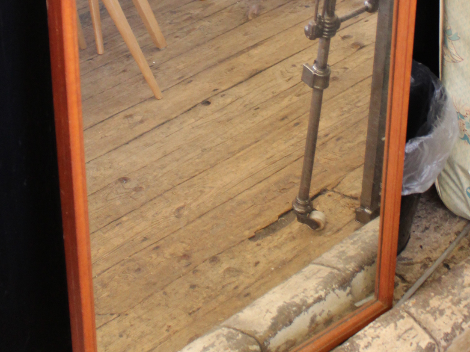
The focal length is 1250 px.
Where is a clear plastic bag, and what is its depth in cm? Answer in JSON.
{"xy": [428, 130], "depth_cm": 205.7}
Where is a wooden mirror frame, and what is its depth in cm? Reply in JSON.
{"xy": [71, 83], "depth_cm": 149.7}
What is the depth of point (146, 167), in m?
1.692
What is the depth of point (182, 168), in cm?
174.5
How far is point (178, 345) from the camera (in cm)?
181.4
